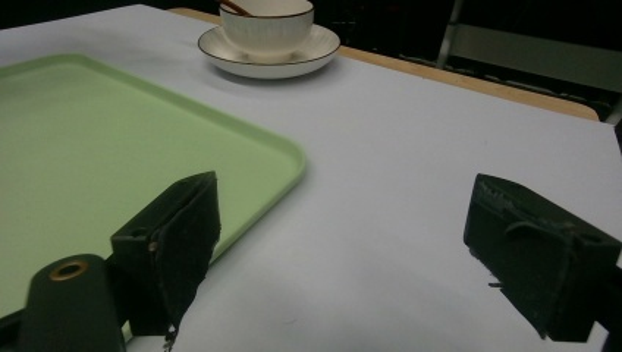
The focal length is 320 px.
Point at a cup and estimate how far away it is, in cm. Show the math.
Location: (266, 34)
Opposite edges: (225, 31), (310, 31)
Apparent span = 310 − 225 = 85 px
Real span ≈ 9.9 cm
Depth = focal length × real span / apparent span = 320 × 9.9 / 85 = 37.3 cm
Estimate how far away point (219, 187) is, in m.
0.238
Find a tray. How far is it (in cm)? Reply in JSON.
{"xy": [104, 135], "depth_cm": 28.5}
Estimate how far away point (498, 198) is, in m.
0.079
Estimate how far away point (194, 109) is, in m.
0.313
